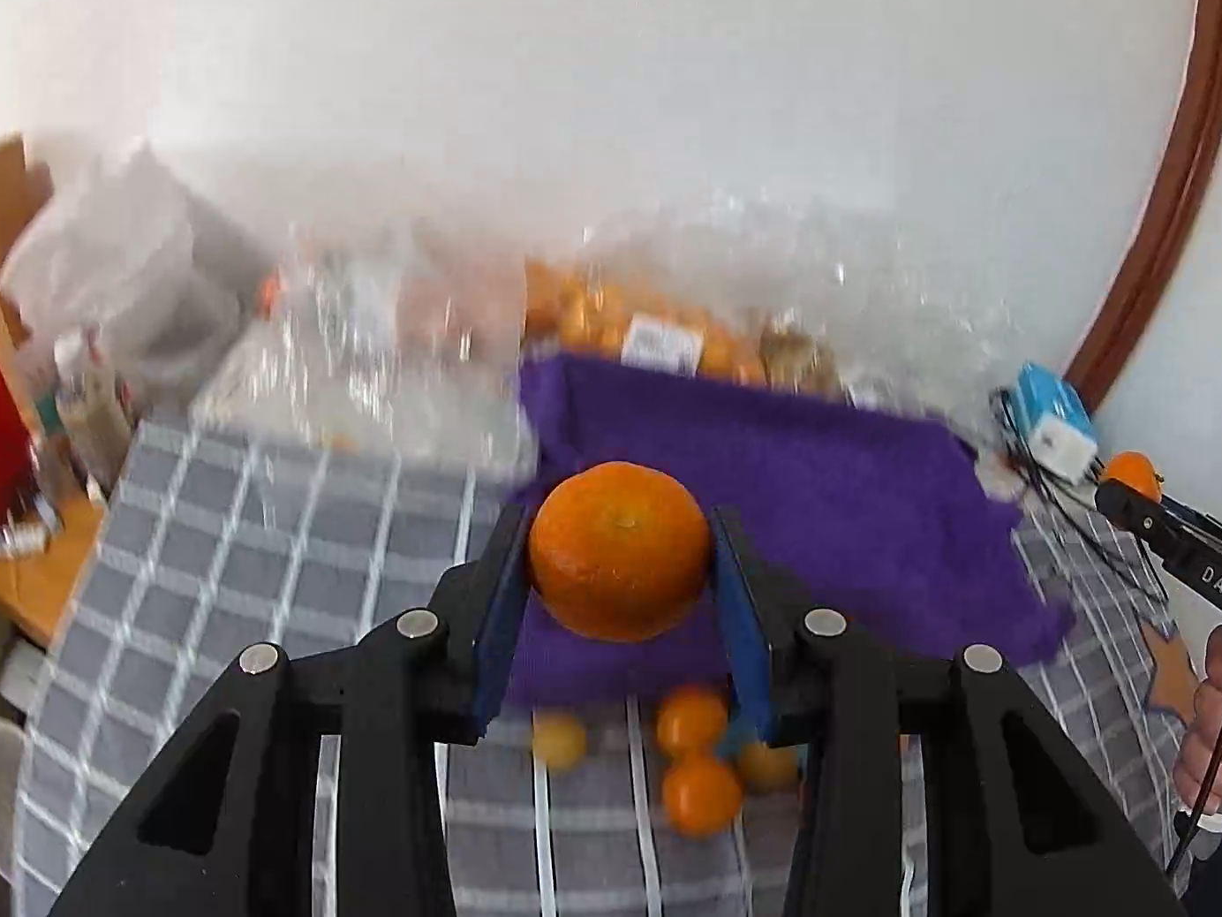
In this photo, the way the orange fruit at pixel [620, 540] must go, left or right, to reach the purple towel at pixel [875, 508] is right.
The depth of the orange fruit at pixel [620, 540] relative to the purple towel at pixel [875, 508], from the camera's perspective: closer.
